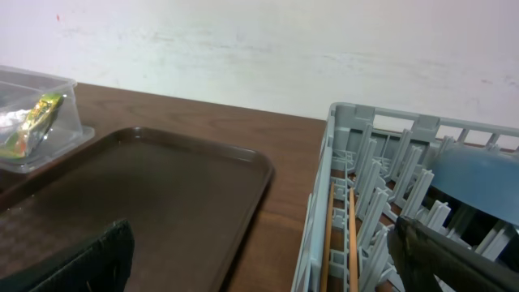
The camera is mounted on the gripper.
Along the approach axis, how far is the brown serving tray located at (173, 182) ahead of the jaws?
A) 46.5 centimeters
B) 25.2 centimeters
B
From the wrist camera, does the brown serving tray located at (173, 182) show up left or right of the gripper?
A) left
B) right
A
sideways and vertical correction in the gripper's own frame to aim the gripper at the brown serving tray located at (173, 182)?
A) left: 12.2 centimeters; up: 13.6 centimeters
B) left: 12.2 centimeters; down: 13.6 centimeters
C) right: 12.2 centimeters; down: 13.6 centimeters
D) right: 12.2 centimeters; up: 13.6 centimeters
B
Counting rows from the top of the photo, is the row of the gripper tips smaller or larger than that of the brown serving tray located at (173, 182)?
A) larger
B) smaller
A
